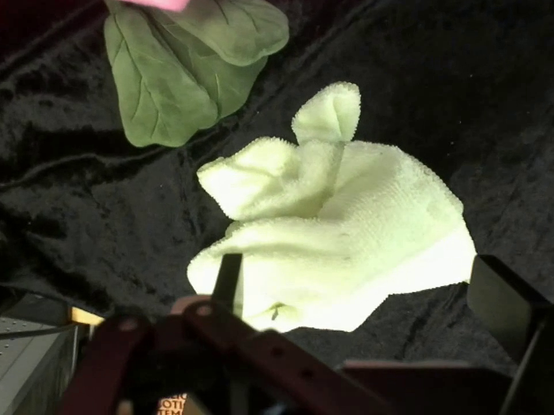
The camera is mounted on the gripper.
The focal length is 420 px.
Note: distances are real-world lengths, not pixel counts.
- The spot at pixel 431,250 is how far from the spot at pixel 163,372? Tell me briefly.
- Around 21.3 cm, point to point.
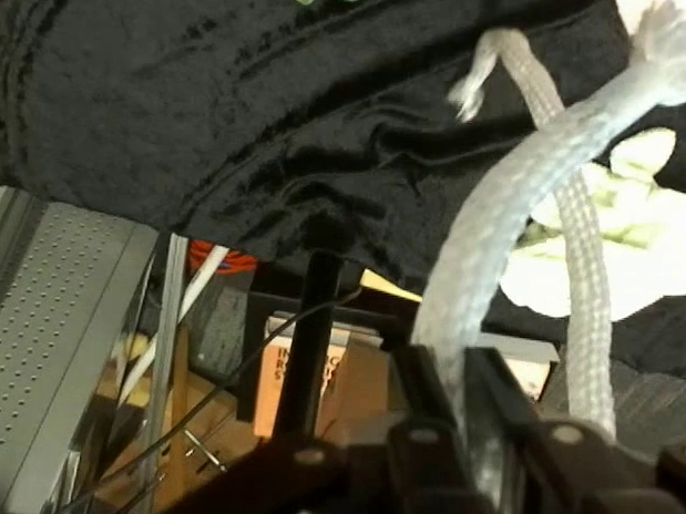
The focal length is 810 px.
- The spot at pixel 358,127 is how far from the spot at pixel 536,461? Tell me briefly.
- Around 52.8 cm, point to point.
